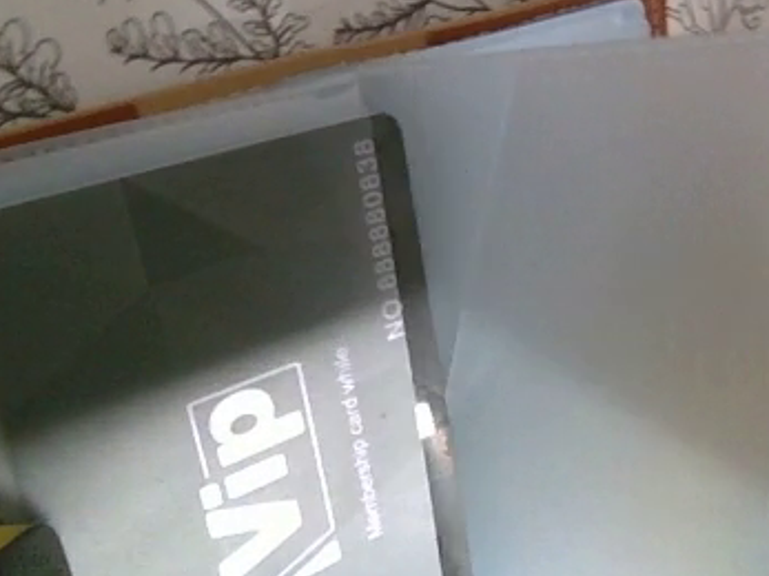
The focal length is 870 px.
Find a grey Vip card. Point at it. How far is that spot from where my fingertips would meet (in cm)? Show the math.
Where the fingertips would meet: at (454, 561), depth ≈ 9.4 cm
Grey Vip card: at (196, 331), depth ≈ 10.0 cm
Forward = object depth − fingertip depth = 10.0 − 9.4 = 0.6 cm
Right of the fingertips ≈ -3.0 cm
Down from the fingertips ≈ -2.4 cm
Distance = √(forward² + right² + down²) = √(0.6² + (-3.0)² + (-2.4)²) = 3.9 cm
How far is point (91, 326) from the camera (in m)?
0.093
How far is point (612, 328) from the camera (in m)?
0.111
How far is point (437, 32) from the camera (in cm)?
13.0
